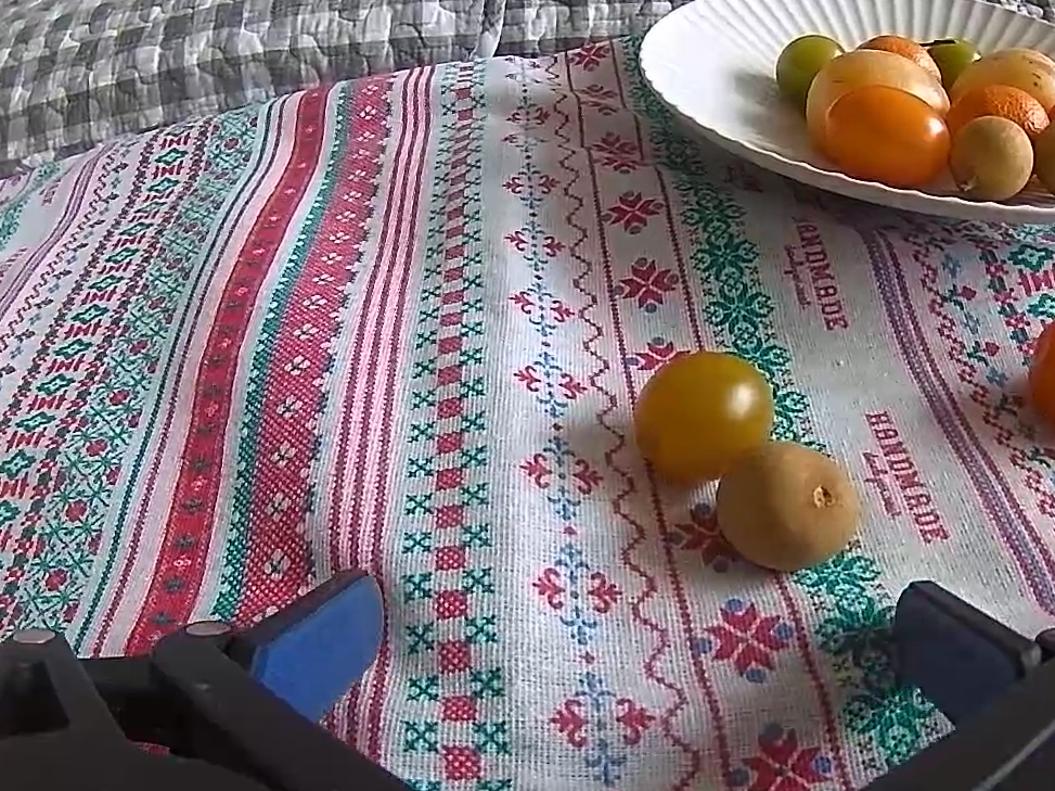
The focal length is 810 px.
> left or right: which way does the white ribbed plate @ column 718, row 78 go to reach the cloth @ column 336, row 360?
left
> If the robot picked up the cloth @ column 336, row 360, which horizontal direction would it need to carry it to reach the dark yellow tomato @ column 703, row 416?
right
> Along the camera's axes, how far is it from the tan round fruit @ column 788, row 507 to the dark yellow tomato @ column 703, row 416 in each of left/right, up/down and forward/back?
left by 1.6 centimetres; up by 1.7 centimetres; forward by 1.7 centimetres
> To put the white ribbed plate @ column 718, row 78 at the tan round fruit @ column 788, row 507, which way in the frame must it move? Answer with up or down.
down
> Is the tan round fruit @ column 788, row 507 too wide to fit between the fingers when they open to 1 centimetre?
yes
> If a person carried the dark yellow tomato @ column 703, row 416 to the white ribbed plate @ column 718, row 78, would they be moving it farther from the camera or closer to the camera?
farther
